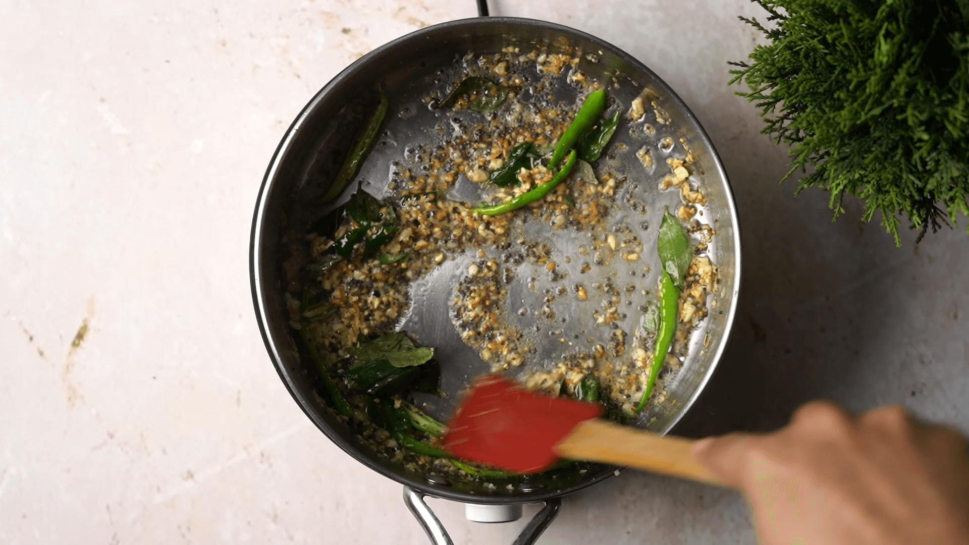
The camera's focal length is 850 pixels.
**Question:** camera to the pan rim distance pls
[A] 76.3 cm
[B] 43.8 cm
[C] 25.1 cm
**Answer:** B

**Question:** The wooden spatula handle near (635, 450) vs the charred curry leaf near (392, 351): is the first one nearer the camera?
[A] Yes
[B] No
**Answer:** A

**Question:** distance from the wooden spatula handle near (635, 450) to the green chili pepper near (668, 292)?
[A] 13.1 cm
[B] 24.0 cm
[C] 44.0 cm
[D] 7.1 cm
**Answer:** A

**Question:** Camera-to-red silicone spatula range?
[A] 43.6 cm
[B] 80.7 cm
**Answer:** A

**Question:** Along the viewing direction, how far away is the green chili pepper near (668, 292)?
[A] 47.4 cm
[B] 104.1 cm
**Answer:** A

